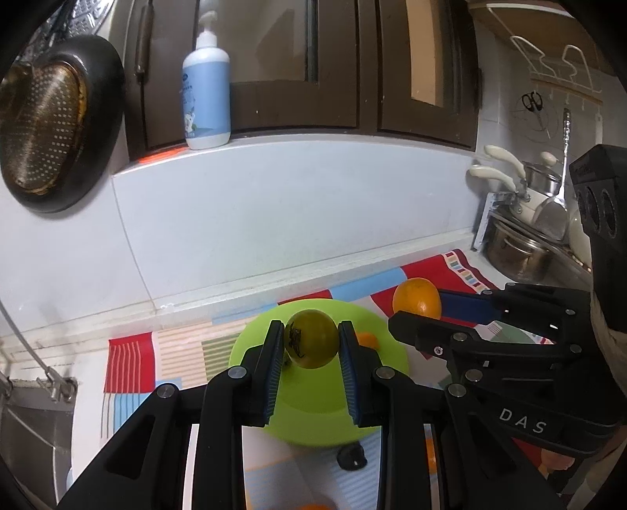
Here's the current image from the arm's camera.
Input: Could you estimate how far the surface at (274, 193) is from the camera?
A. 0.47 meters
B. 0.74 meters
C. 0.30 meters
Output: C.
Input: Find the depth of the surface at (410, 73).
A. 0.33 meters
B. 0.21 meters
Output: A.
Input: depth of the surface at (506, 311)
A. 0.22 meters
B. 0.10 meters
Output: B.
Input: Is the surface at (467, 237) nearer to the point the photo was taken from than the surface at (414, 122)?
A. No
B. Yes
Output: A.
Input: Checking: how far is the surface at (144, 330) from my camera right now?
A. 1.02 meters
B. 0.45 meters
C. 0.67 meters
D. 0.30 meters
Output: D.
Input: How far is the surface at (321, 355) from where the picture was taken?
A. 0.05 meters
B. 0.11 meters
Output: B.
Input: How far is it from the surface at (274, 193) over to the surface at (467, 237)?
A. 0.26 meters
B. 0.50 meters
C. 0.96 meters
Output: B.
